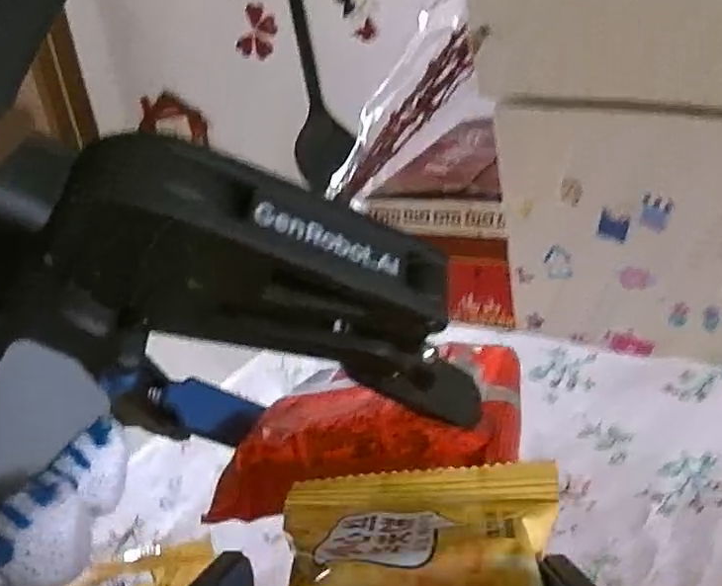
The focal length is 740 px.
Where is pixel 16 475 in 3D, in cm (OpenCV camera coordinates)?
(-7.2, 3.6, 13.8)

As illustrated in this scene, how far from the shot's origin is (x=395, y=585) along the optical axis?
12.0 cm

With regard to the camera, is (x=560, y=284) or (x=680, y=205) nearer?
(x=680, y=205)

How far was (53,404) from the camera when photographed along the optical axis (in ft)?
0.494

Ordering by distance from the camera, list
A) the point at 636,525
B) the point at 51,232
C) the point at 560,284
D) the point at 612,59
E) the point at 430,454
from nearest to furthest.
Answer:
the point at 51,232 < the point at 430,454 < the point at 636,525 < the point at 612,59 < the point at 560,284

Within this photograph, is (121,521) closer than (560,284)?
Yes

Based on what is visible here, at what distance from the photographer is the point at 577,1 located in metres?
0.332

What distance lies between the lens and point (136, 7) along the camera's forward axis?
1.165 metres

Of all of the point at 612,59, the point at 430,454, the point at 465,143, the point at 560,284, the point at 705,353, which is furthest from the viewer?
the point at 465,143

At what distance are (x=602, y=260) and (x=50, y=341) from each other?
0.310 m

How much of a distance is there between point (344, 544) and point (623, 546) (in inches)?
7.66

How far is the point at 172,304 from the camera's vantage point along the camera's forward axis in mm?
155

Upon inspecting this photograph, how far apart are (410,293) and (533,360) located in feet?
0.894

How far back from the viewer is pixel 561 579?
0.362 ft

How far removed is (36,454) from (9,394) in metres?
0.014

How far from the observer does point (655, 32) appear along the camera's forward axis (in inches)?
12.49

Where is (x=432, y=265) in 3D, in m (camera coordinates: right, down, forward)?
(0.015, -0.006, 0.155)

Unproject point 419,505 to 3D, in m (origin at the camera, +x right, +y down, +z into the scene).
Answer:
(0.011, 0.040, 0.135)

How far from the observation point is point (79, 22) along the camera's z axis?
1.201 meters

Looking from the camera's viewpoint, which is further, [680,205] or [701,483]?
[680,205]

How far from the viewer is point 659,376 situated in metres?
0.371

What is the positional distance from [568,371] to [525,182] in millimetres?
106

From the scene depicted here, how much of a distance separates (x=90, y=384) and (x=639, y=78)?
11.43 inches
